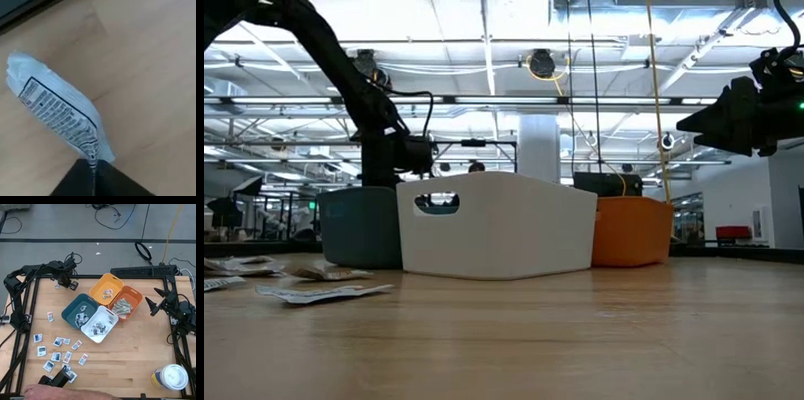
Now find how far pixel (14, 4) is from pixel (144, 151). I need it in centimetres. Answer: 7.0 cm
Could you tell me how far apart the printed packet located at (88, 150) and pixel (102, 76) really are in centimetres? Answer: 2.8 cm
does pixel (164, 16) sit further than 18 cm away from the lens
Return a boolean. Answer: false
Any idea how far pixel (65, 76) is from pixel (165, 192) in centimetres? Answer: 6.1 cm
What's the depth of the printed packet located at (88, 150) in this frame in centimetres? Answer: 10.3 cm
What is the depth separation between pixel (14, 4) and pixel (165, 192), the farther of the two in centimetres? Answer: 2.4 cm
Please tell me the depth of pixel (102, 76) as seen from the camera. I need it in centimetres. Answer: 10.4 cm
